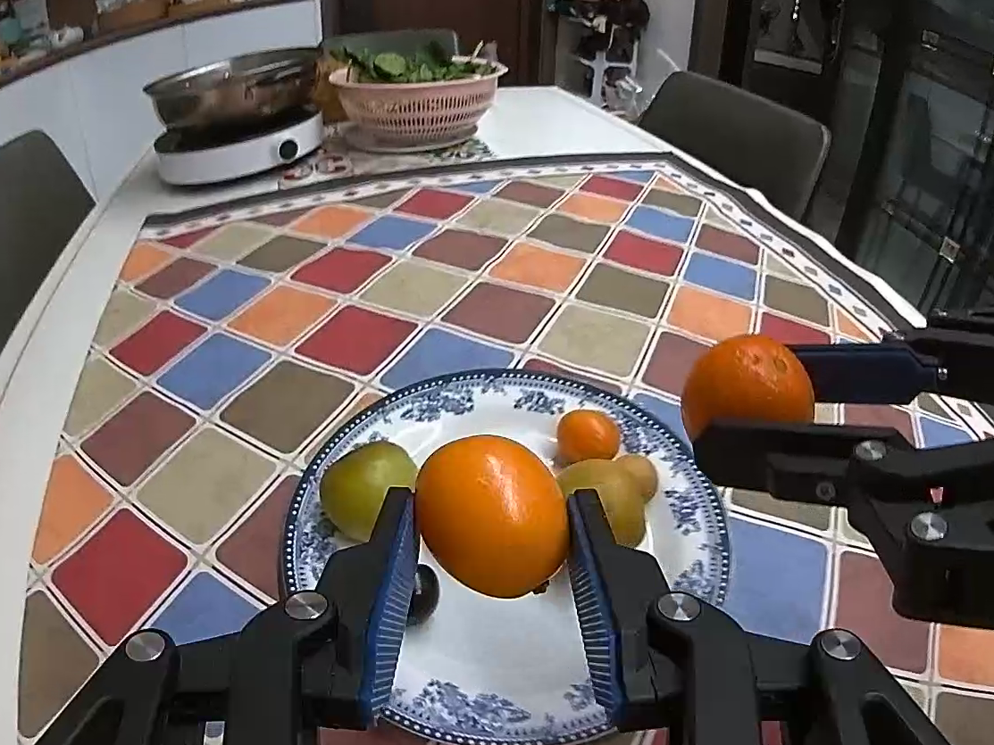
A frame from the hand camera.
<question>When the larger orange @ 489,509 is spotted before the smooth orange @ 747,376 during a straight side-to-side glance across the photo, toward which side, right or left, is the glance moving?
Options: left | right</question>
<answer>right</answer>
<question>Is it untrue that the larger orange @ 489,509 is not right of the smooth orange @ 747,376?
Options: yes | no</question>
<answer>no</answer>
